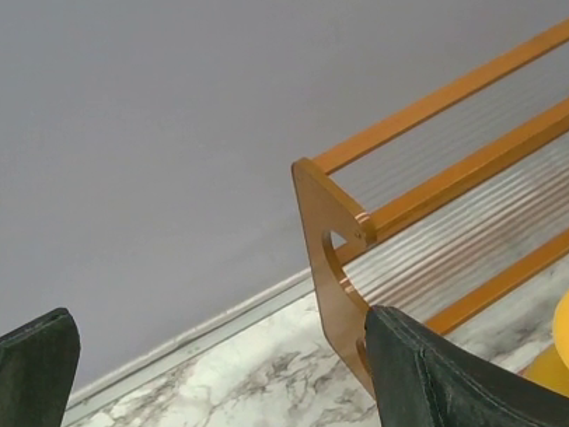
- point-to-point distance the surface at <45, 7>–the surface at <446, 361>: 0.438 m
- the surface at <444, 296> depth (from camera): 0.722 m
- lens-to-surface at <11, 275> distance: 0.554 m
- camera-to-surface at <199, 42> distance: 0.514 m
